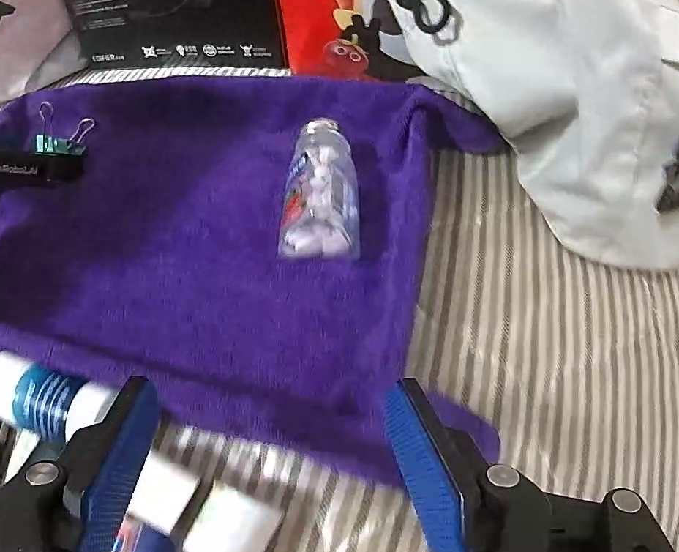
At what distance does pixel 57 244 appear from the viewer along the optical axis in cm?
24.0

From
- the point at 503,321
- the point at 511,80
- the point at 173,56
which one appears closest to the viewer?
the point at 511,80

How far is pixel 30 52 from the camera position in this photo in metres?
0.317

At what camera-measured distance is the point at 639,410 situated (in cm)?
18.0

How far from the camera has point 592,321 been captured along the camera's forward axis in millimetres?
208

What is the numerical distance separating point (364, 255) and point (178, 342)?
0.101 meters

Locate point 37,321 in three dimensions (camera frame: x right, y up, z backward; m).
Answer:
(-0.167, -0.026, -0.210)

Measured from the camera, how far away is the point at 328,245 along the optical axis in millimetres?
213

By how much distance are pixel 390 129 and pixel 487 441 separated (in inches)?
7.17

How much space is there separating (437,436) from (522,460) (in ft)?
0.372

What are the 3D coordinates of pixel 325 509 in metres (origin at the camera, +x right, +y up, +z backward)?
(-0.003, -0.095, -0.166)

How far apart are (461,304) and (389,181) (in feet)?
0.274

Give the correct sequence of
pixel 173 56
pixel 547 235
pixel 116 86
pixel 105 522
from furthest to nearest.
pixel 173 56 > pixel 116 86 > pixel 547 235 > pixel 105 522

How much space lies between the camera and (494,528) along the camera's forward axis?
0.219ft

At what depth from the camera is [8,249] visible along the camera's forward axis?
24.0 centimetres

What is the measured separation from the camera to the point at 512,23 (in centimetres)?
17.4

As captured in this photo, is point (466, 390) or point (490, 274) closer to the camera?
point (466, 390)

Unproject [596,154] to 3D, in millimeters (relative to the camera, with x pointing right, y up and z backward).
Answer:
(117, 52, -173)

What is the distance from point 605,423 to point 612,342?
0.143ft

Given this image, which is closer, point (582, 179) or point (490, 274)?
point (582, 179)

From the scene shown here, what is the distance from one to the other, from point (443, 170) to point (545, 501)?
22.6 cm

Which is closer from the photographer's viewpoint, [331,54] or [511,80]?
[511,80]

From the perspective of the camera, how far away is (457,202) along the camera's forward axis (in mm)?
253
